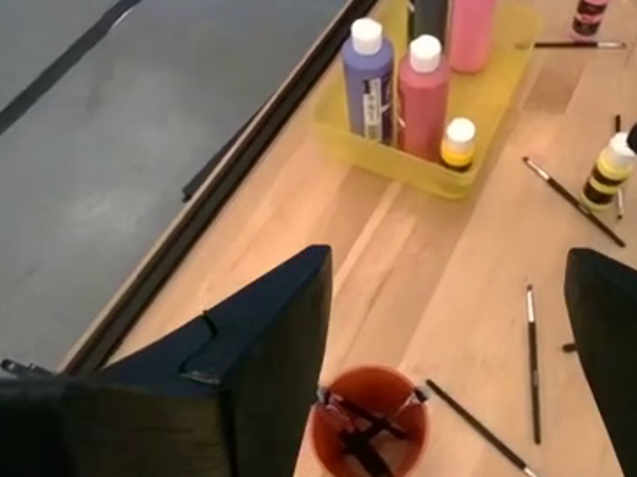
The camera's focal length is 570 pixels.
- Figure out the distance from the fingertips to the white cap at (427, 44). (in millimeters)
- 416 millimeters
